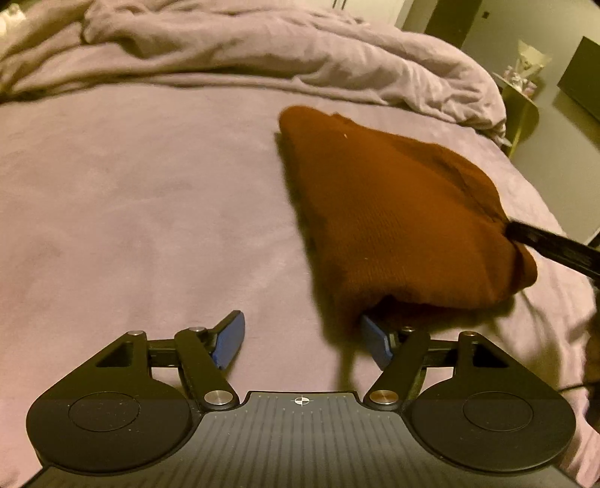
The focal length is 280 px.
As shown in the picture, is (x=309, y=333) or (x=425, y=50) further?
(x=425, y=50)

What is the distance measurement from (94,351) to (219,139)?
24.9 centimetres

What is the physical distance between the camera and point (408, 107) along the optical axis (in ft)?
1.699

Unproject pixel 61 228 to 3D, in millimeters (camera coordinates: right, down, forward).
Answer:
(-201, -16, 170)

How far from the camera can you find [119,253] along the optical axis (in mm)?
175

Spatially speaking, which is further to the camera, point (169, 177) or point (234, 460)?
point (169, 177)

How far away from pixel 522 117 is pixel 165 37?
7.440 ft

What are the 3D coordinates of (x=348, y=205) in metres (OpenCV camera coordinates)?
(0.031, -0.028, 0.183)

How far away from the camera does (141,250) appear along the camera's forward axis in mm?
183

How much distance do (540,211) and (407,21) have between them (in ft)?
11.827

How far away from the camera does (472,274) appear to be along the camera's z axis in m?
0.166

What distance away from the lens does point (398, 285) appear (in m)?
0.138

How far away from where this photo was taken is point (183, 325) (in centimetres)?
15.4

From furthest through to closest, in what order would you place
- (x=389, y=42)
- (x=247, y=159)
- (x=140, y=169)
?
(x=389, y=42) → (x=247, y=159) → (x=140, y=169)

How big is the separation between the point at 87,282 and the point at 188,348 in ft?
0.431

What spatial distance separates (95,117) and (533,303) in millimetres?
604

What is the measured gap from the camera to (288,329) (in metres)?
0.167

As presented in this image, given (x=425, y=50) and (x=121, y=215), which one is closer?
(x=121, y=215)

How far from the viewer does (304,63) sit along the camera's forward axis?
408mm

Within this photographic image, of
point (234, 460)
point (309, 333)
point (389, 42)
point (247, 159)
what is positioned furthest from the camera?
point (389, 42)

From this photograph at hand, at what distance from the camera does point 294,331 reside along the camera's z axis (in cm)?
16.6

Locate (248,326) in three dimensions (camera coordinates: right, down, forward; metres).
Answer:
(-0.031, 0.047, 0.162)

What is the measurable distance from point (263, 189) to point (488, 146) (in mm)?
611
